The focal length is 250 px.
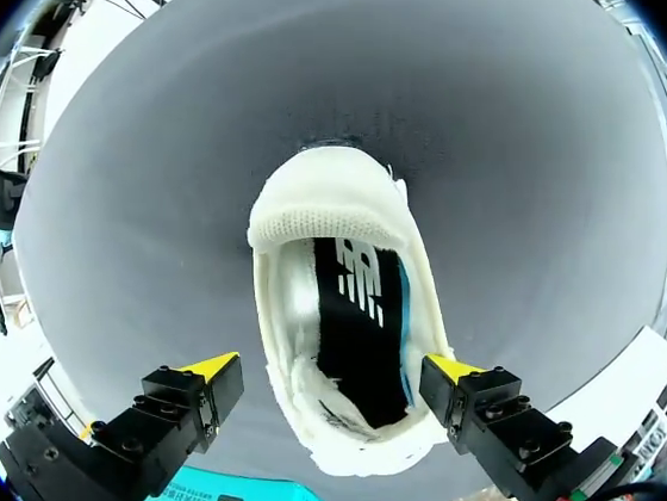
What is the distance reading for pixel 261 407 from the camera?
22.7 cm

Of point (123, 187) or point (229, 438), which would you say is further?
point (229, 438)

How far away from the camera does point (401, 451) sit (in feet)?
0.348

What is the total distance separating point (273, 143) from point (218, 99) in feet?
0.210

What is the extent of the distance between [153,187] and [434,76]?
0.808 feet

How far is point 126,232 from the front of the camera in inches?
7.40

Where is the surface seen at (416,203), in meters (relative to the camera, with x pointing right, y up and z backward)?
(0.058, 0.033, -0.168)

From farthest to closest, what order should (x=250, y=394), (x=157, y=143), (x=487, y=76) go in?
(x=250, y=394) → (x=157, y=143) → (x=487, y=76)

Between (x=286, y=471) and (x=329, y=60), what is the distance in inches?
19.53

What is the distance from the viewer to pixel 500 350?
193 millimetres

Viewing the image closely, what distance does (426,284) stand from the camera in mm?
97

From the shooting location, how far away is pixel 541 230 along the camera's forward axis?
164 millimetres

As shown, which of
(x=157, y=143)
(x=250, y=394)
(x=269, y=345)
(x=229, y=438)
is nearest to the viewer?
(x=269, y=345)

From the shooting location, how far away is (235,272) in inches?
7.46

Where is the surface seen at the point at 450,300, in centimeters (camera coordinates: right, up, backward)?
(9.4, -3.9, -18.4)

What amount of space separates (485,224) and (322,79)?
0.531 ft

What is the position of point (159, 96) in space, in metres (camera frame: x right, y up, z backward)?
(-0.157, 0.143, -0.155)

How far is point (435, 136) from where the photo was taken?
6.13 inches

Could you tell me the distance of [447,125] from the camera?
15.3 centimetres

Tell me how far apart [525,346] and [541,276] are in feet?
0.259

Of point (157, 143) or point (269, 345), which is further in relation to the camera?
point (157, 143)

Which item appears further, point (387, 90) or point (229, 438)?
point (229, 438)

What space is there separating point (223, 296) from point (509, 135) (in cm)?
27.1
